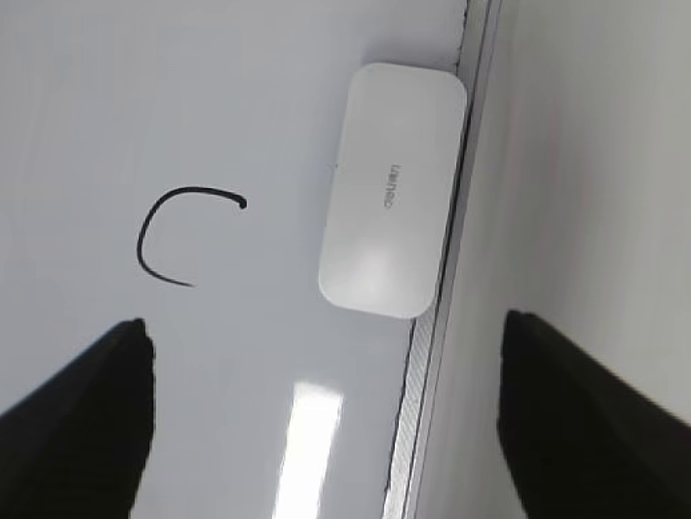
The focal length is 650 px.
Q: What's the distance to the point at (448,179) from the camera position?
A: 34.1 centimeters.
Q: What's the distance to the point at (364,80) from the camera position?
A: 34.8 centimeters.
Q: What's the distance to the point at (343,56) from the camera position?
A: 36.7 centimeters.
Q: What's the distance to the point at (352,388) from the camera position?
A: 36.2 centimeters.
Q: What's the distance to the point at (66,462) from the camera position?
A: 8.2 centimeters.
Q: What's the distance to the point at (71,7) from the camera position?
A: 38.2 centimeters.
